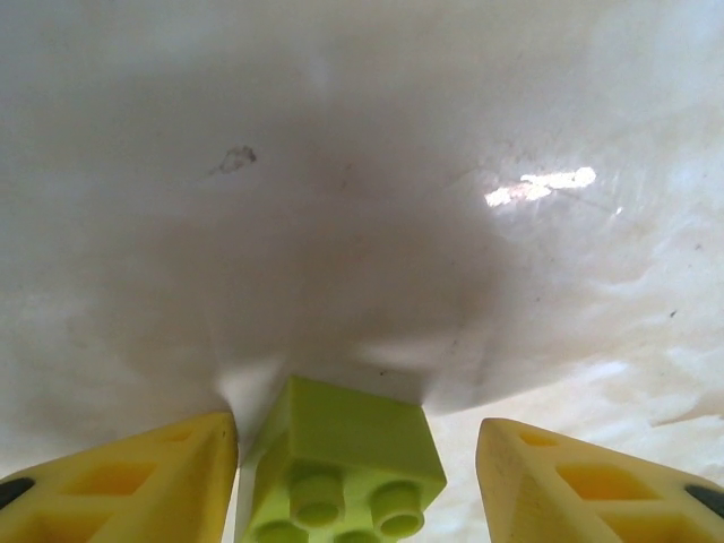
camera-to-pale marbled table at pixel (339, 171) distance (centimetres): 6.8
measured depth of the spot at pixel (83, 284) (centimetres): 7.2
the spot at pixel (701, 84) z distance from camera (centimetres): 6.8
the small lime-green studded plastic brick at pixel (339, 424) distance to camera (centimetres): 8.4
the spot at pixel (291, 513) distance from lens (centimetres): 7.5
